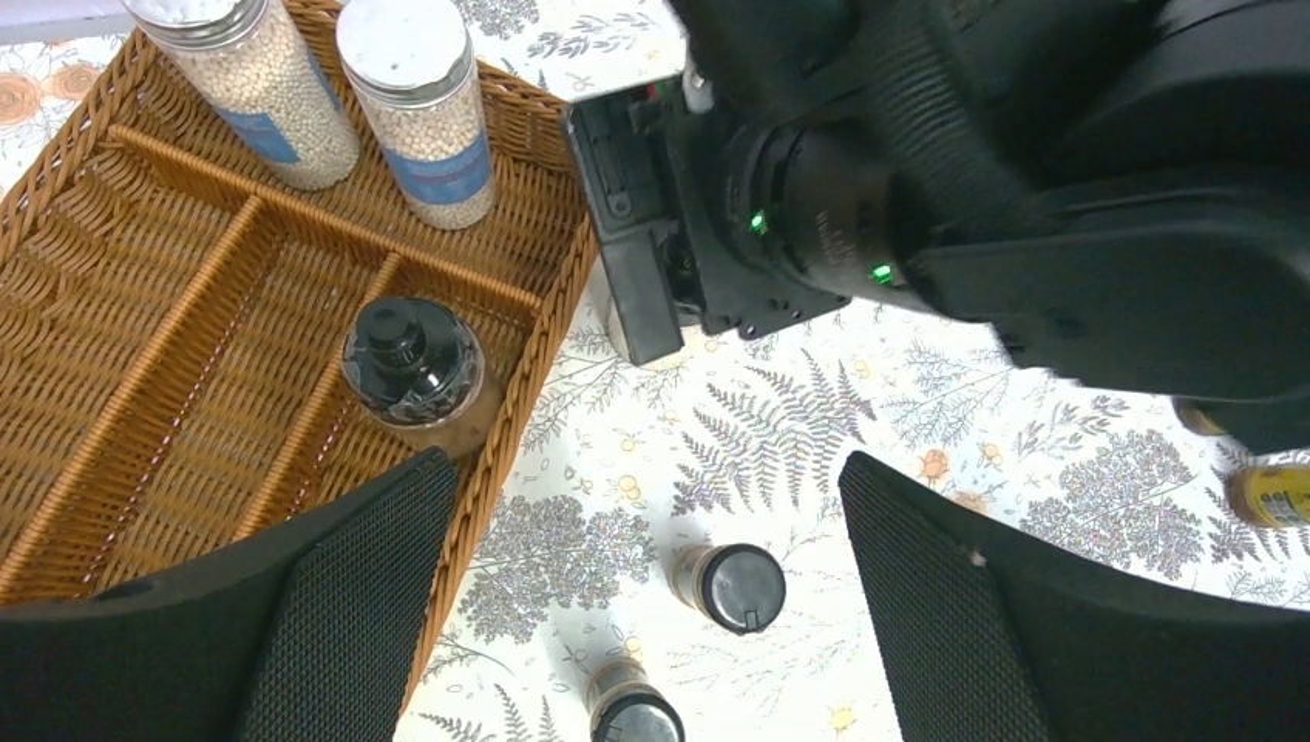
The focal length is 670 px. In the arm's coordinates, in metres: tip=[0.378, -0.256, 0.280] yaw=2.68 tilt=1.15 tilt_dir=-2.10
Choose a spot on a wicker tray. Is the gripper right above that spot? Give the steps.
Wicker tray: pixel (186, 309)
Where the gripper would land: (579, 523)
Gap right in the picture ≈ -0.214 m
Gap up in the picture ≈ 0.102 m
Picture right, in the arm's axes = (cos(yaw), sin(yaw)) = (cos(2.68), sin(2.68)) = (-0.895, 0.445)
Picture up, in the arm's axes = (-sin(yaw), cos(yaw)) = (-0.445, -0.895)
Move = gap right × picture right + gap up × picture up = -0.214 × (-0.895, 0.445) + 0.102 × (-0.445, -0.895) = (0.146, -0.187) m
Goal = tip + move = (0.378, -0.256) + (0.146, -0.187) = (0.524, -0.443) m
Distance to move = √(0.146² + (-0.187)²) = 0.237 m
Lined up (within 0.02 m)? 0.237 ≥ 0.02, so no
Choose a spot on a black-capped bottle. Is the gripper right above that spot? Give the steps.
Black-capped bottle: pixel (410, 364)
Where the gripper would land: (579, 523)
Gap right in the picture ≈ -0.083 m
Gap up in the picture ≈ 0.061 m
Picture right, in the arm's axes = (cos(yaw), sin(yaw)) = (cos(2.68), sin(2.68)) = (-0.895, 0.445)
Picture up, in the arm's axes = (-sin(yaw), cos(yaw)) = (-0.445, -0.895)
Move = gap right × picture right + gap up × picture up = -0.083 × (-0.895, 0.445) + 0.061 × (-0.445, -0.895) = (0.047, -0.092) m
Goal = tip + move = (0.378, -0.256) + (0.047, -0.092) = (0.425, -0.348) m
Distance to move = √(0.047² + (-0.092)²) = 0.103 m
Lined up (within 0.02 m)? 0.103 ≥ 0.02, so no
